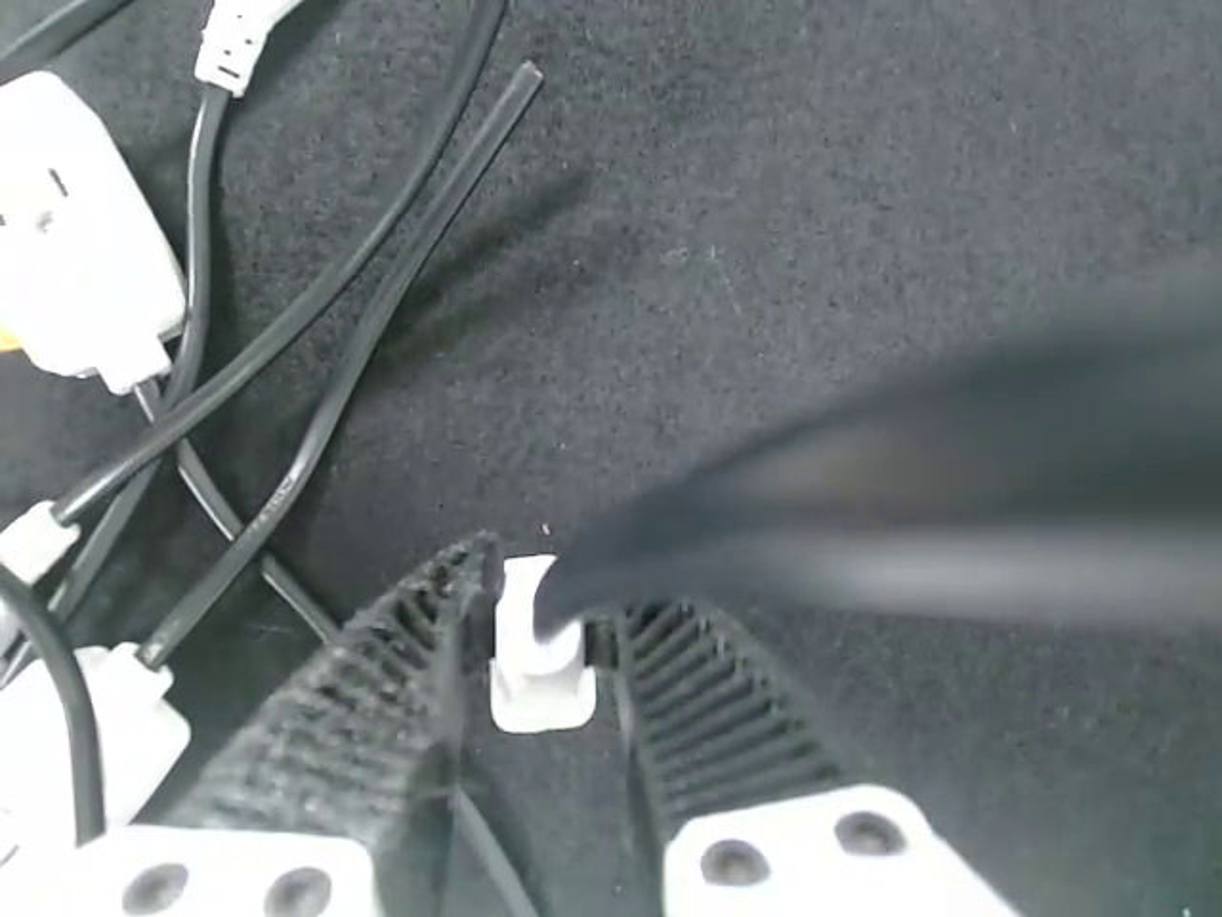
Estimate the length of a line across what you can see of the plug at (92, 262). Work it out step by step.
True span ≈ 4.9 cm
Endpoints: (92, 111), (92, 373)
Apparent span = 373 − 111 = 262 px
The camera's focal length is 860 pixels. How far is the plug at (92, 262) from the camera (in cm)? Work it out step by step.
Distance = focal length × true span ÷ apparent span = 860 × 4.9 ÷ 262 = 16.1 cm
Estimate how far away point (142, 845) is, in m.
0.07
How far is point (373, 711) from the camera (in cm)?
9.2
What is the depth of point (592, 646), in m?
0.12
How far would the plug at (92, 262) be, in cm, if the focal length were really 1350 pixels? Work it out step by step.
Distance = focal length × true span ÷ apparent span = 1350 × 4.9 ÷ 262 = 25.2 cm
